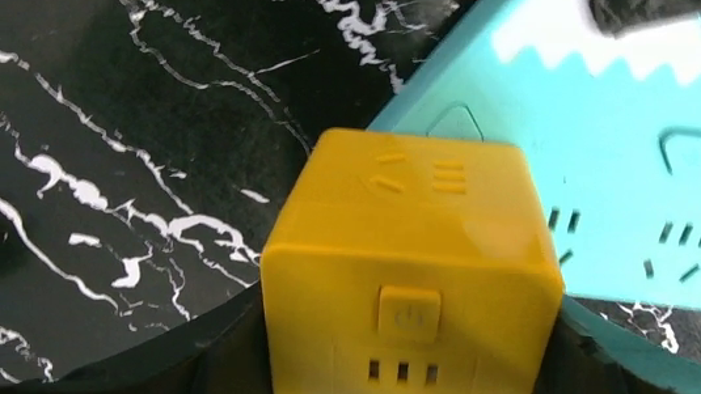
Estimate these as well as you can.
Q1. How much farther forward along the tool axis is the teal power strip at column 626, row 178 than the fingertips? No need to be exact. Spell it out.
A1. two centimetres

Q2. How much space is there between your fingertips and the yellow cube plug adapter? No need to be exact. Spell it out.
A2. five centimetres

